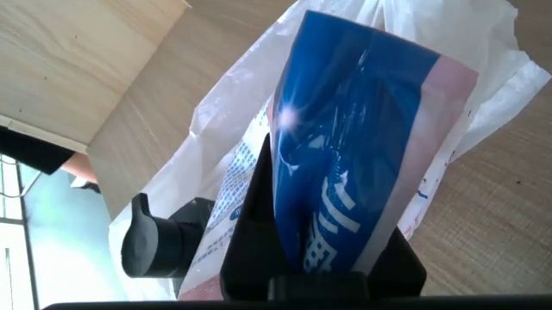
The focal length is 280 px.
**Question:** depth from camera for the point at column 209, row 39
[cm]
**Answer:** Its depth is about 43.4cm.

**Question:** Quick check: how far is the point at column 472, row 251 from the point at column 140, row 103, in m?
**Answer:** ~0.488m

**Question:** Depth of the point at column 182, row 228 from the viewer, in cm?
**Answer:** The point at column 182, row 228 sits about 15.6cm away.

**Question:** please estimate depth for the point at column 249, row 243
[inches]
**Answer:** The depth is 2.8in.

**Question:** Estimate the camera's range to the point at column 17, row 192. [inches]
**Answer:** I'd say 94.7in.

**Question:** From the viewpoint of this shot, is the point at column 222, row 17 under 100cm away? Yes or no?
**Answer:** yes

